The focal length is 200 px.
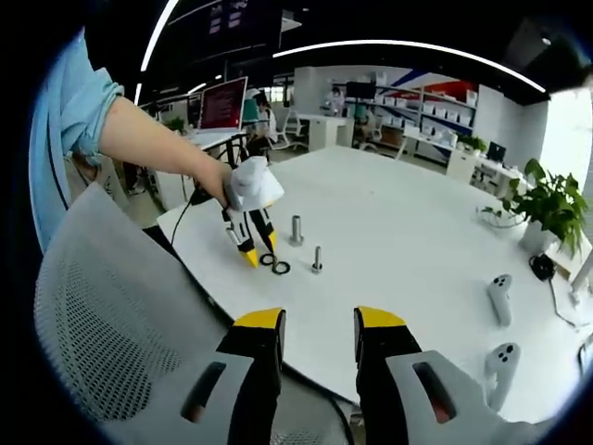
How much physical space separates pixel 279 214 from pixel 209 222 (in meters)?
0.200

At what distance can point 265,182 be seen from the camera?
26.6cm

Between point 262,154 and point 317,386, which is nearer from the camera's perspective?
point 317,386

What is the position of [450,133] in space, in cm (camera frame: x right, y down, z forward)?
(226.0, -144.8, 239.0)

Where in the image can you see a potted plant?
[554, 207]

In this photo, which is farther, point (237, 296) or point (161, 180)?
point (161, 180)

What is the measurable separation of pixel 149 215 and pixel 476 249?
9.567 feet

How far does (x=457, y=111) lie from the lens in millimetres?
3307

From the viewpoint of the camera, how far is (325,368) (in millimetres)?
211

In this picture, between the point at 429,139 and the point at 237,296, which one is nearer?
the point at 237,296

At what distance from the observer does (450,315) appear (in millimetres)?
264

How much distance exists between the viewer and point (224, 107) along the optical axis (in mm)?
702

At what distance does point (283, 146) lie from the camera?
106.51 inches

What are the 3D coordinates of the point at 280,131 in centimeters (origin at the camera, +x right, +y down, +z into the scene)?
(-48.3, -133.4, 266.2)

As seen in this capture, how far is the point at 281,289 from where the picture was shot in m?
0.327

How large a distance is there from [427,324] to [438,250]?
0.732ft

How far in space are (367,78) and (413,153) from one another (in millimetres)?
2570

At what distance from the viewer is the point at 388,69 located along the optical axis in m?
3.971
